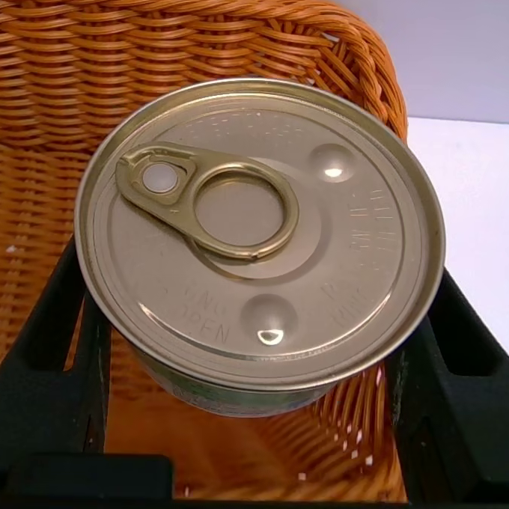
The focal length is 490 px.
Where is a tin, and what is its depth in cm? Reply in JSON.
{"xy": [257, 229], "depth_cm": 10.0}
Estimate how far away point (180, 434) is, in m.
0.183
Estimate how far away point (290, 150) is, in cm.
11.0
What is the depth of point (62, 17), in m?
0.191
